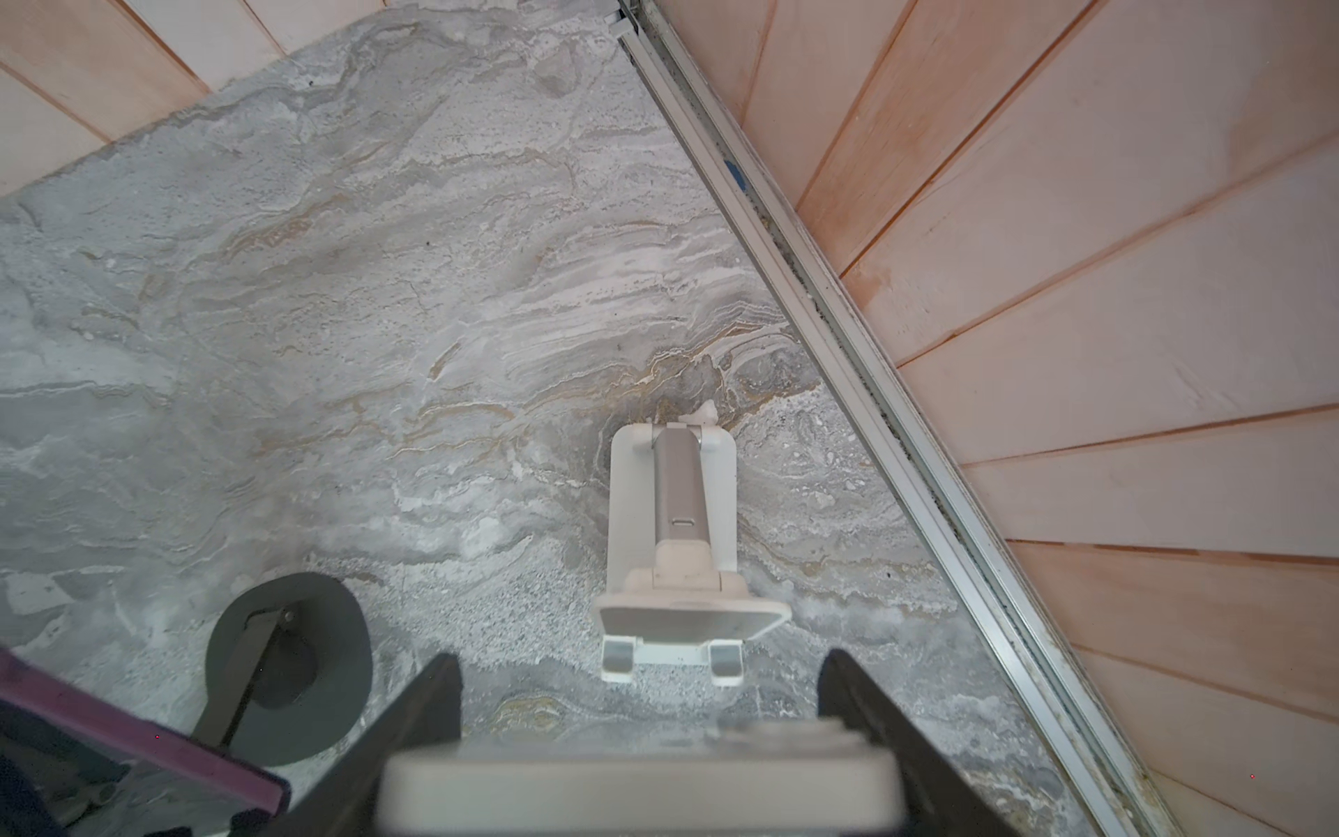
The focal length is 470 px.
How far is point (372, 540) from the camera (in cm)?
24.6
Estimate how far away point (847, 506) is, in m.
0.247
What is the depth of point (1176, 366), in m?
0.172
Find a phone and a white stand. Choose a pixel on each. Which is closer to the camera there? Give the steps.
Phone: at (642, 794), depth ≈ 5.6 cm
White stand: at (692, 616), depth ≈ 15.2 cm
Compare the depths: 5.6 < 15.2
Answer: phone
